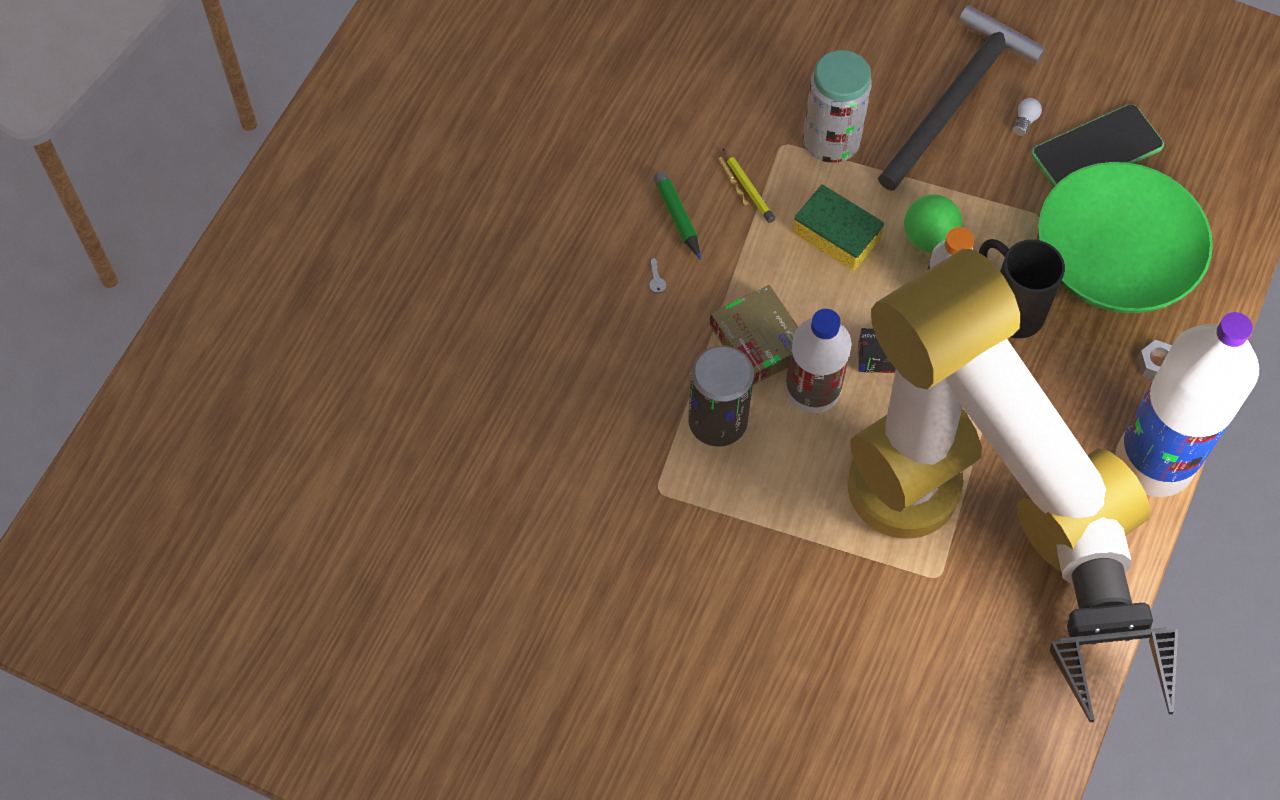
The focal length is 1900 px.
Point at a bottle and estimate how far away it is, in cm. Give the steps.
Position in the image: (818, 362)
Edges: (790, 355), (846, 365)
Span in pixels = sqrt((846 - 790)^2 + (365 - 355)^2) = 57 px
Actual span ≈ 6.0 cm
Distance from the camera = focal length * actual span / span in pixels = 1900 * 6.0 / 57 = 200.0 cm
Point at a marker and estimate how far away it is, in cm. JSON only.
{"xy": [677, 211], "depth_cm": 220.6}
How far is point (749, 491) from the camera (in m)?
2.068
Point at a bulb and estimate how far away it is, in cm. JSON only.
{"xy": [1026, 115], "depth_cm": 226.2}
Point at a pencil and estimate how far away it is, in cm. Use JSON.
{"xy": [749, 187], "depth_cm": 222.9}
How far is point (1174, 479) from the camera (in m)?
2.027
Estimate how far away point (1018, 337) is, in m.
2.151
